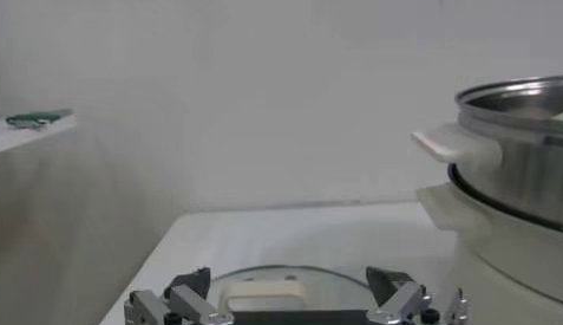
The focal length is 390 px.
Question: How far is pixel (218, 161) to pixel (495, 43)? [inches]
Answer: 19.1 inches

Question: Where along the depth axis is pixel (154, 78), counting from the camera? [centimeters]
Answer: 66.7 centimeters

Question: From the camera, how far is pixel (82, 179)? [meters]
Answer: 0.725 meters

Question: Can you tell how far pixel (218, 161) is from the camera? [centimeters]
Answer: 69.8 centimeters

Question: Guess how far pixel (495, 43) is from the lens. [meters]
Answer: 0.615 meters

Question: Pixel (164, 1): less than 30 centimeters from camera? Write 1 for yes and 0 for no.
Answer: 0

